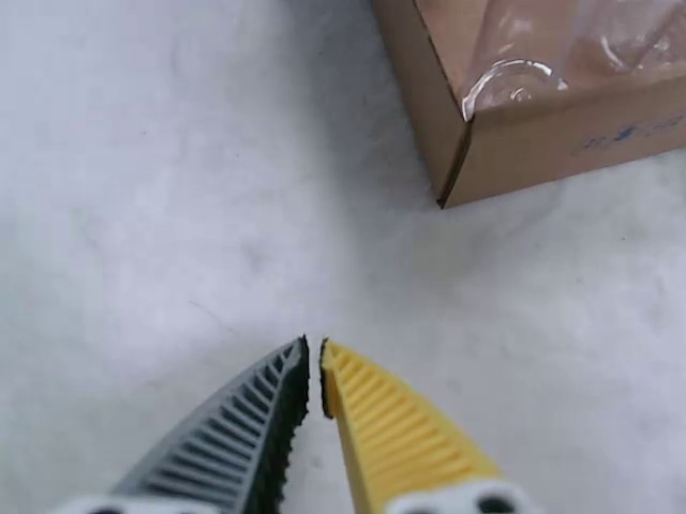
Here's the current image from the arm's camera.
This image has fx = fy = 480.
3D dist the spot at pixel (666, 246) to the box at (504, 161):
68 mm
closer: the spot at pixel (123, 198) or the box at (504, 161):
The box at (504, 161)
the spot at pixel (554, 119) camera depth:
137 mm
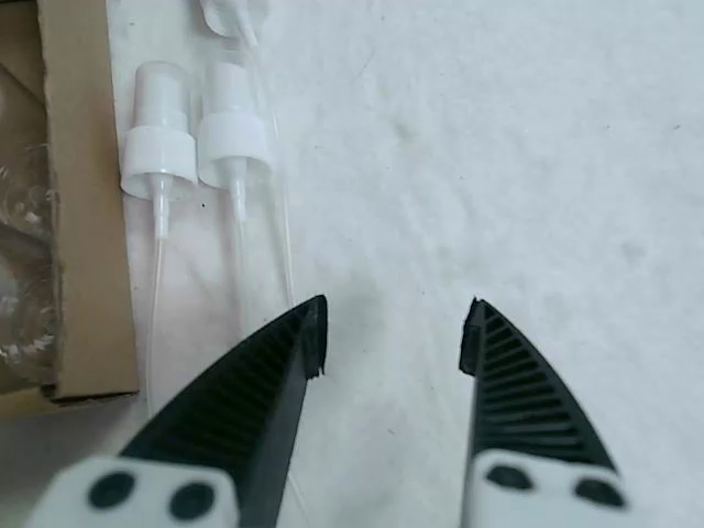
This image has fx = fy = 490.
3D dist the spot at pixel (57, 506) to the table at (495, 164):
162 mm
closer: the table at (495, 164) or the spot at pixel (57, 506):
The spot at pixel (57, 506)
the spot at pixel (529, 389) camera depth:
96 mm
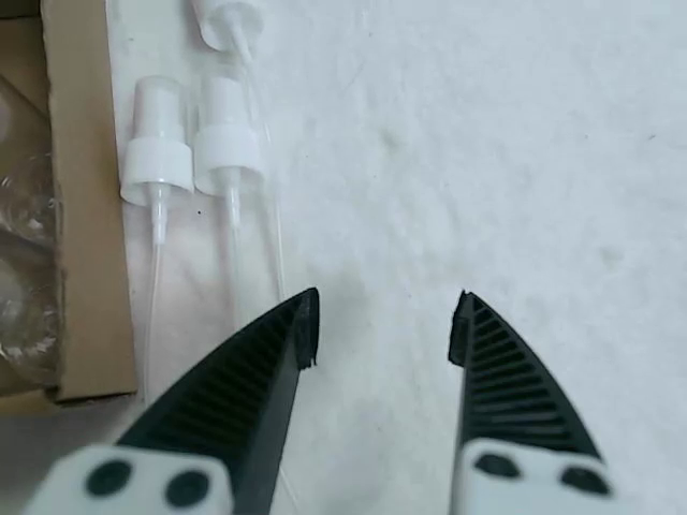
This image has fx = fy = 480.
3D dist the box wall at (85, 225) to the spot at pixel (258, 113):
80 mm
closer: the box wall at (85, 225) or the spot at pixel (258, 113):
The box wall at (85, 225)
the spot at pixel (294, 309) camera depth:
133 mm
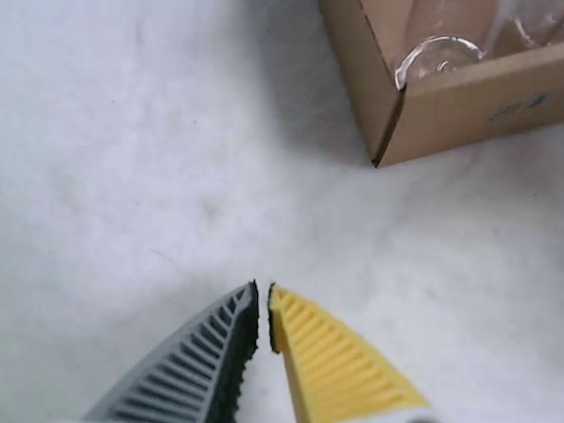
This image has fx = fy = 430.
3D dist the spot at pixel (69, 80) to the cardboard box at (477, 112):
175 mm
closer: the spot at pixel (36, 414) or the spot at pixel (259, 42):
The spot at pixel (36, 414)
the cardboard box at (477, 112) camera depth:
153 mm
